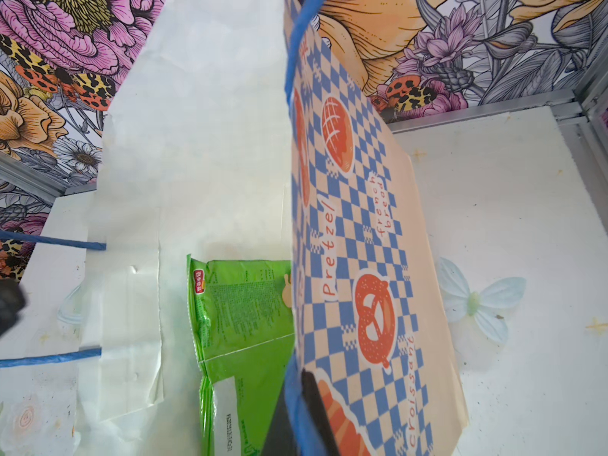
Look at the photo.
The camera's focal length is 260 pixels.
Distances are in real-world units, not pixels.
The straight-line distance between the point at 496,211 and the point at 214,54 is 40.7 centimetres.
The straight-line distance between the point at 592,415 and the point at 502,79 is 44.6 centimetres.
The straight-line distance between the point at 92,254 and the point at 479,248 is 44.6 centimetres.
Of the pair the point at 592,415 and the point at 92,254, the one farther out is the point at 592,415.
